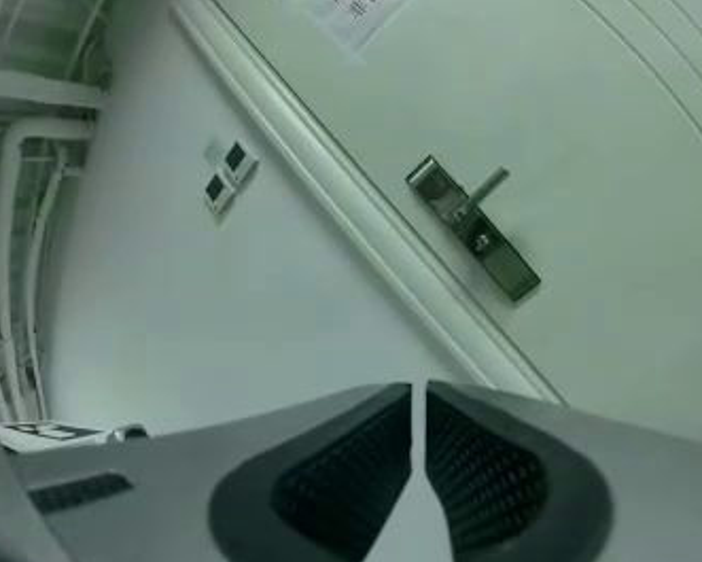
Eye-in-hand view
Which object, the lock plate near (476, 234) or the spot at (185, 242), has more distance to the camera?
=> spot at (185, 242)
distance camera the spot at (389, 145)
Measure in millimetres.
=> 617
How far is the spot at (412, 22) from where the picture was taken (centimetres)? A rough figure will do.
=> 52
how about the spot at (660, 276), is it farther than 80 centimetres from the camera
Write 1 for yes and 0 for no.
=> 0
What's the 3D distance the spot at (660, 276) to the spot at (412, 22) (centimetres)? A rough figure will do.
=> 74
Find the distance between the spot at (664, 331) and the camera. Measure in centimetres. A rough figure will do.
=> 48
